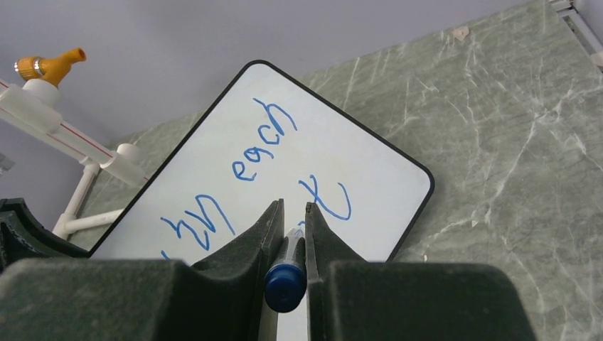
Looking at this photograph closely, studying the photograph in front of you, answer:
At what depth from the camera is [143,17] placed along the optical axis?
0.59 meters

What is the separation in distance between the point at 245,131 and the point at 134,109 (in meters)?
0.55

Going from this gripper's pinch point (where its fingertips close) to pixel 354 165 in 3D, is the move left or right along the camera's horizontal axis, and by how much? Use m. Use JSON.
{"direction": "right", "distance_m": 0.069}

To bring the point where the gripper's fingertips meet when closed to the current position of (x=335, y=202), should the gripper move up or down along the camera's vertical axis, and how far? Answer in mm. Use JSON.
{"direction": "down", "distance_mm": 24}

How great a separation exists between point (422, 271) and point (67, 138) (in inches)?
21.33

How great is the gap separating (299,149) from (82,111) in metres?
0.73

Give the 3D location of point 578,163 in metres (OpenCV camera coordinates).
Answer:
(0.325, -0.006, 0.365)

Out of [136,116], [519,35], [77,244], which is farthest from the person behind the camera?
[136,116]

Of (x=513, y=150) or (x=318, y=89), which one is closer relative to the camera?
(x=513, y=150)

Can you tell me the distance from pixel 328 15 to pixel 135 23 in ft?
1.25

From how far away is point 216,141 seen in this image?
0.41 meters

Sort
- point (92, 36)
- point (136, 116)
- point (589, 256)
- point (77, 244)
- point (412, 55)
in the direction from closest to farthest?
1. point (589, 256)
2. point (412, 55)
3. point (92, 36)
4. point (77, 244)
5. point (136, 116)

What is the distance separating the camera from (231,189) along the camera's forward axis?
397 millimetres

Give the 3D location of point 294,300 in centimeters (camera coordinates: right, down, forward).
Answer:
(-0.3, 3.5, 8.2)

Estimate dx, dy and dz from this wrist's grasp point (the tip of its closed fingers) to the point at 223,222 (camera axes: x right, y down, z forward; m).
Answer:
(-0.098, 0.047, 0.234)

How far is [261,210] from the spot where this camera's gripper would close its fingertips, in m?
0.25

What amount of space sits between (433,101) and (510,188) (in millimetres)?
186

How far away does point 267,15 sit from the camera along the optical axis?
57.8 centimetres

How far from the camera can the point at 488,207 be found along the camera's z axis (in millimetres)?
383

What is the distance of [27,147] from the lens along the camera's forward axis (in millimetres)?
763

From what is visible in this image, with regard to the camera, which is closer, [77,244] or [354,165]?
[354,165]

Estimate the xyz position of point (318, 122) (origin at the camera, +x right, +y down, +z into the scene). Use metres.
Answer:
(0.015, -0.064, 0.424)

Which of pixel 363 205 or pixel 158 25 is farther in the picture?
pixel 158 25

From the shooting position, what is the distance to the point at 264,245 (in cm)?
9.2

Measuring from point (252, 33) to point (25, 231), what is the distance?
483mm

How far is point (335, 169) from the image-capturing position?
0.41 m

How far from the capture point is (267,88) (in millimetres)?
422
